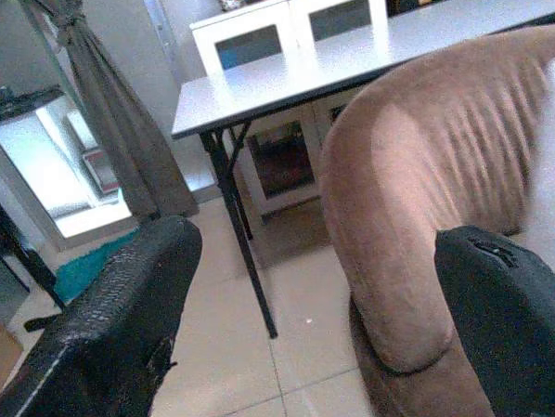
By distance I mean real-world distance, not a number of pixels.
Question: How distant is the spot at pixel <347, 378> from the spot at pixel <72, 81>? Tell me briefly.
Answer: The distance is about 1.500 meters.

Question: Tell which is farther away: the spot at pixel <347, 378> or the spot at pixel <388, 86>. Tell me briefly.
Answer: Farther: the spot at pixel <347, 378>

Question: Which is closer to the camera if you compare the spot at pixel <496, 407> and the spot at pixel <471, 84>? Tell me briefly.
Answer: The spot at pixel <496, 407>, by the look of it.

